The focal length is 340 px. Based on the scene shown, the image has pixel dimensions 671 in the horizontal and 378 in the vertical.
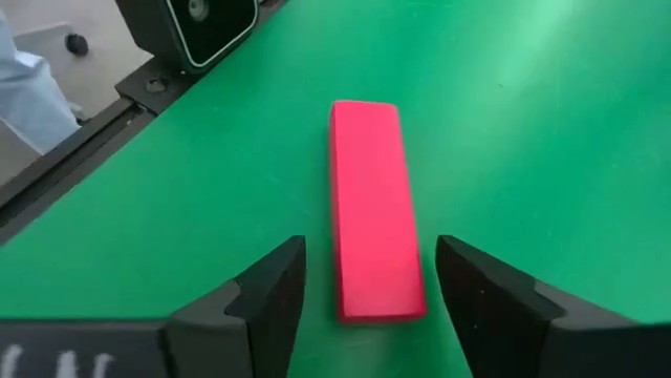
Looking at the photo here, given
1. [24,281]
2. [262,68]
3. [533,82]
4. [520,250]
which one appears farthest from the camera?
[533,82]

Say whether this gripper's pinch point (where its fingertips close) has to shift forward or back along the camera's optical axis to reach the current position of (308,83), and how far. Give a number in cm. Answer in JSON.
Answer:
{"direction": "forward", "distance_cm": 3.6}

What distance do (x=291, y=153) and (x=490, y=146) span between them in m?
0.09

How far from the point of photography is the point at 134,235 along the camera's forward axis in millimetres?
109

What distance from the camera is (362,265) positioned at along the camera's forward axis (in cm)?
9.8

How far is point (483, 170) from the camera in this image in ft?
0.46

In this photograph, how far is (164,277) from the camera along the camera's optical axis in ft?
0.34

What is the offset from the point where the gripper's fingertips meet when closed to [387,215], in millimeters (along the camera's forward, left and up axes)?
(-4, -5, 10)

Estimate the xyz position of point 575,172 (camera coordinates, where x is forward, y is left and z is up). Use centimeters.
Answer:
(14.5, -10.4, 0.8)

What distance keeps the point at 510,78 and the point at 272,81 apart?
0.12 metres

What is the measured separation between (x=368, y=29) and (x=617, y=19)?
159mm

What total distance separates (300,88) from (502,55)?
10.8 centimetres

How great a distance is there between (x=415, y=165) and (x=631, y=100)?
0.13 metres

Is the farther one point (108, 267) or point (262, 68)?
point (262, 68)

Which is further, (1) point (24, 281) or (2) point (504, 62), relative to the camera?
(2) point (504, 62)

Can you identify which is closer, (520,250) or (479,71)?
(520,250)

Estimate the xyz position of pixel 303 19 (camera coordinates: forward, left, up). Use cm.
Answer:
(16.2, 1.6, 8.2)

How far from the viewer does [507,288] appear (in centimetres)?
6.8

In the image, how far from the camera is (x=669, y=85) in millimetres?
182

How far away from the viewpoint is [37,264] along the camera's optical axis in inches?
4.02

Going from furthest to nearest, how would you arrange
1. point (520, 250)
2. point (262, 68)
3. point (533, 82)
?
point (533, 82) → point (262, 68) → point (520, 250)

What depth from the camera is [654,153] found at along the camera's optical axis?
0.514 ft

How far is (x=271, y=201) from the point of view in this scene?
0.12 meters

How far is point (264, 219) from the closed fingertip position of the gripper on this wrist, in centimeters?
3.7

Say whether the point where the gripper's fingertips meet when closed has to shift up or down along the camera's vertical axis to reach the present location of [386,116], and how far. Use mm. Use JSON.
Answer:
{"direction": "up", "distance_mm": 45}

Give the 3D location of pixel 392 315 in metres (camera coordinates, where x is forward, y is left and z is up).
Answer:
(0.094, -0.016, -0.035)

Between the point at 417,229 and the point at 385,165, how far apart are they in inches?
1.11
